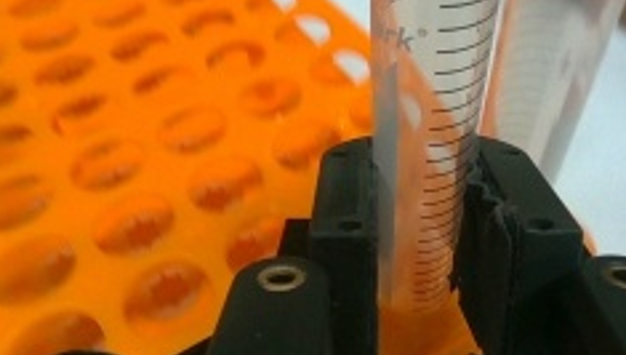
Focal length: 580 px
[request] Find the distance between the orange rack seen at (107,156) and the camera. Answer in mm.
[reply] around 153mm
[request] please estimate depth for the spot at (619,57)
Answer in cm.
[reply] around 23.2cm
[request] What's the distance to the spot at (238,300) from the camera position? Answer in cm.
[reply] around 6.8cm
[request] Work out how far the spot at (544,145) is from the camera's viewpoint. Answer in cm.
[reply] around 8.1cm
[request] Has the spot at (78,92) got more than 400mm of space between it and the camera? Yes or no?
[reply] no
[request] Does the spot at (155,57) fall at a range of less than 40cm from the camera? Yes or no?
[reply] yes
